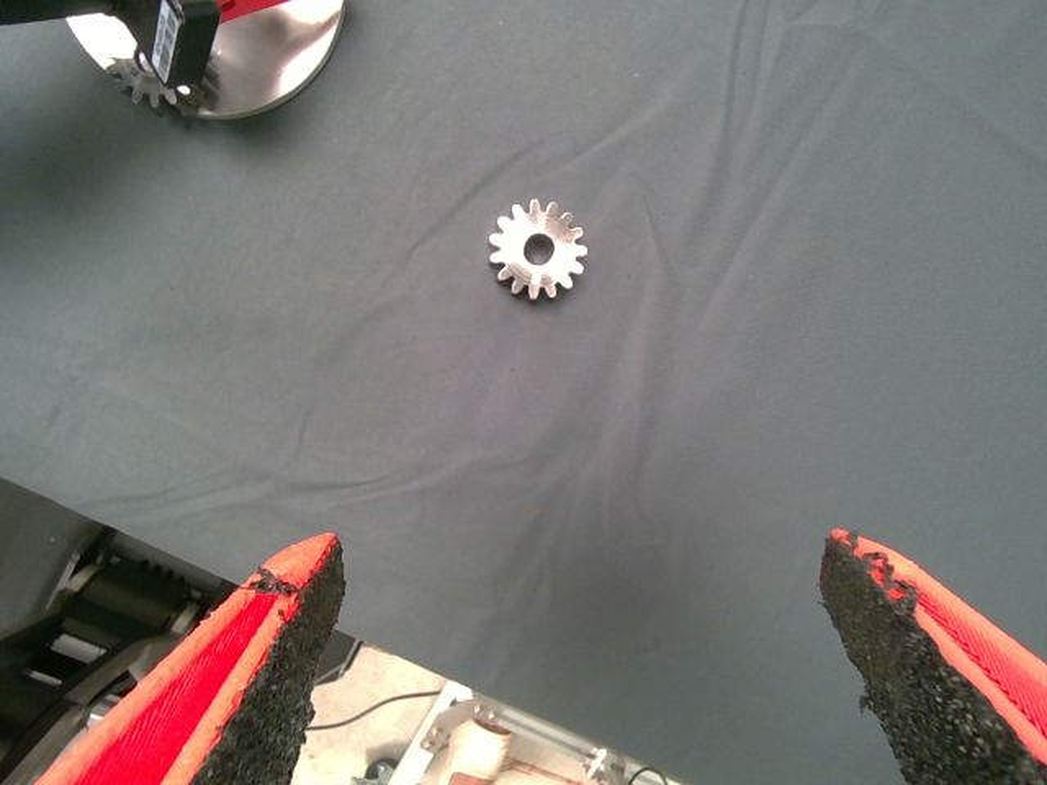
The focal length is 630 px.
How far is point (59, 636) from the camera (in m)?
0.71
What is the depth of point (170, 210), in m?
0.32
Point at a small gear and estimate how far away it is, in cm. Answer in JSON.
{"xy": [540, 254], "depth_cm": 33.4}
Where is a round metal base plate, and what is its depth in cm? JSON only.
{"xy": [267, 53], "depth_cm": 31.6}
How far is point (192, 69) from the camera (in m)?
0.27
